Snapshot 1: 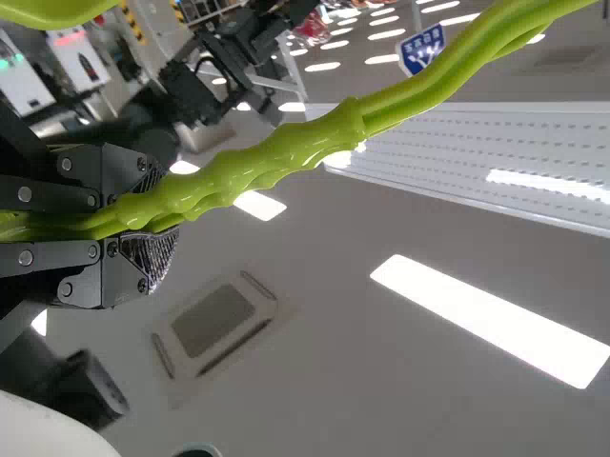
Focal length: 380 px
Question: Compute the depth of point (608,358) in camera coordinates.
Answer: 145 centimeters

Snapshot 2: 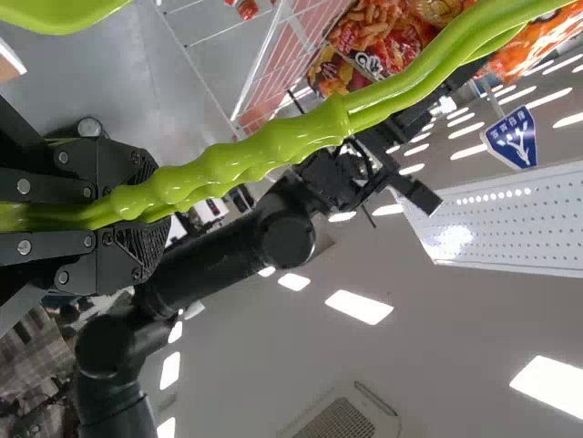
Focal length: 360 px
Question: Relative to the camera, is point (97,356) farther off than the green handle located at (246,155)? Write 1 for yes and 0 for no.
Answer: 1

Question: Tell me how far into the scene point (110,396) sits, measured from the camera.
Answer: 41 centimeters

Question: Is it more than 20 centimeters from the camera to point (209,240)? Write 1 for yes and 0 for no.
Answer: 1

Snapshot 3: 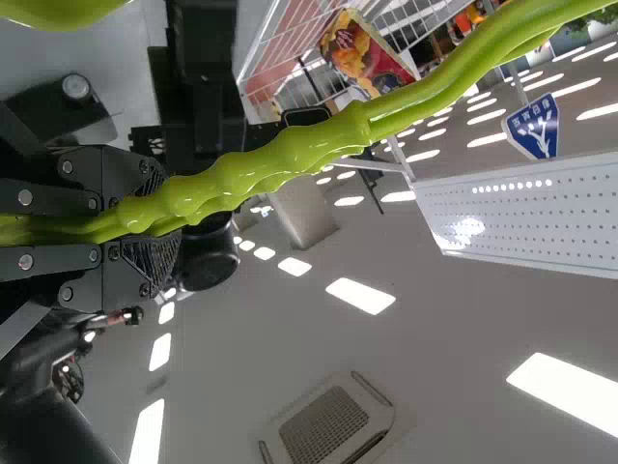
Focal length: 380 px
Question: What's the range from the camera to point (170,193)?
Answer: 13 centimeters

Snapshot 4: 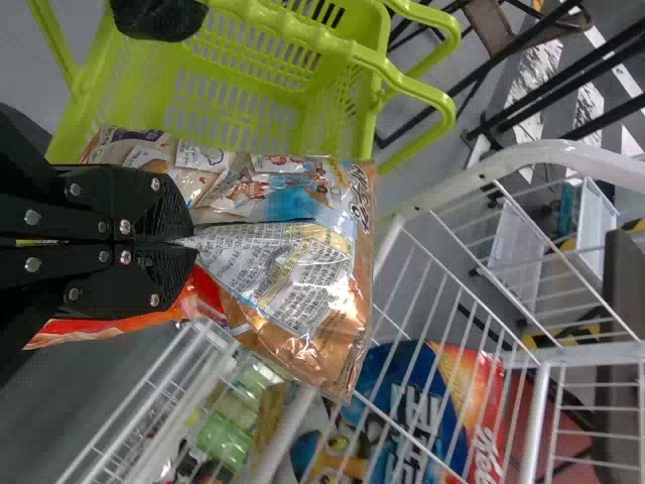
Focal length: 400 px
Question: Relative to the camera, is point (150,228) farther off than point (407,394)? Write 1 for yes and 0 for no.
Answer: 0

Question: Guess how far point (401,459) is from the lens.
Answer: 35 centimeters

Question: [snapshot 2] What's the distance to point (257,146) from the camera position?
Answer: 12 centimeters

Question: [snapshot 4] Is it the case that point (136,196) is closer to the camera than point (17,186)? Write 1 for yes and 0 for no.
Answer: 0

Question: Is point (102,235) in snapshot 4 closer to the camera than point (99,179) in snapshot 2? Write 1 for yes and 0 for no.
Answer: 1

